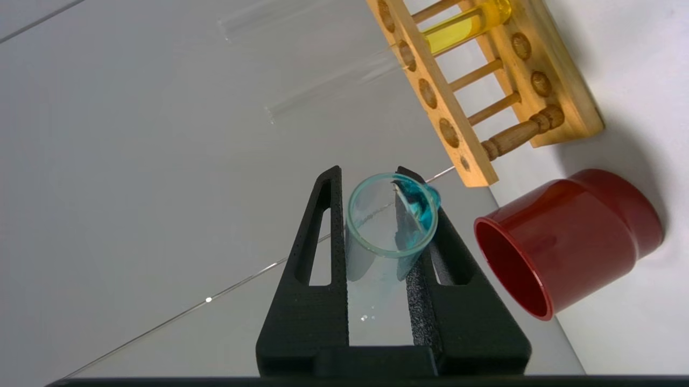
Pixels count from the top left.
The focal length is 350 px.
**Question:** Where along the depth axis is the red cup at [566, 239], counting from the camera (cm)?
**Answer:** Approx. 21.4 cm.

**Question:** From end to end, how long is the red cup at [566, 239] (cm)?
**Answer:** Approx. 11.3 cm.

